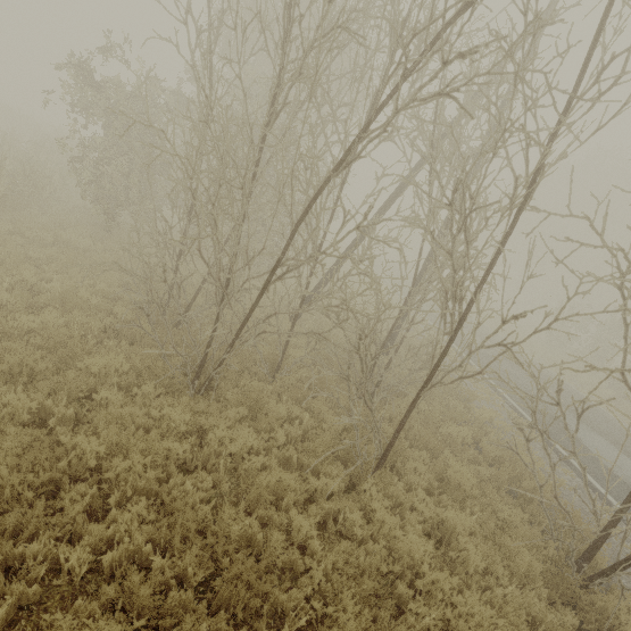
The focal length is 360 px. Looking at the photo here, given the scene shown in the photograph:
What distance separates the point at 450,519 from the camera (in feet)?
20.0

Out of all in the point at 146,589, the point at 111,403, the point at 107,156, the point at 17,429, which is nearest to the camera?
the point at 146,589

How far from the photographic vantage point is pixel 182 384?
735 cm

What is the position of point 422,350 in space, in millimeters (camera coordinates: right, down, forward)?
(4348, 1478, 14916)

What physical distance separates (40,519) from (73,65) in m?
13.6

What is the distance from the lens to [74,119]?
41.5ft

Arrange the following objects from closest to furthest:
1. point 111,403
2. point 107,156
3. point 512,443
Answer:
point 111,403, point 512,443, point 107,156

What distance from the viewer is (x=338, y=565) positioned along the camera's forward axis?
465 cm

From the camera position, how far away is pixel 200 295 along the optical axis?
38.2 feet

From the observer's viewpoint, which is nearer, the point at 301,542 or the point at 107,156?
the point at 301,542

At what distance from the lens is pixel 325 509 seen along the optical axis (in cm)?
559

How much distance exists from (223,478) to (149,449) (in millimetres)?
1203

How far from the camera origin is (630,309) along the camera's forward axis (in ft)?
14.3

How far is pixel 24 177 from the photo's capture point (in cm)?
1282

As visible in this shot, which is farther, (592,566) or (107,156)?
(107,156)

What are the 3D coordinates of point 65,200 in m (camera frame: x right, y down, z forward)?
(-10.77, -4.90, 15.59)

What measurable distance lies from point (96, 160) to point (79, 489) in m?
12.3

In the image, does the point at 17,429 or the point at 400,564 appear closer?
the point at 17,429

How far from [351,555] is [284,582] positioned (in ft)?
3.60

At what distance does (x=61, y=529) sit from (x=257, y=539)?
226 cm

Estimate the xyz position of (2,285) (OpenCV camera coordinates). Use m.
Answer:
(-6.88, -0.63, 7.88)

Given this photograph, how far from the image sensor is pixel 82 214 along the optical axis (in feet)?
45.6

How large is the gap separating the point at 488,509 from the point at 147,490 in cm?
605
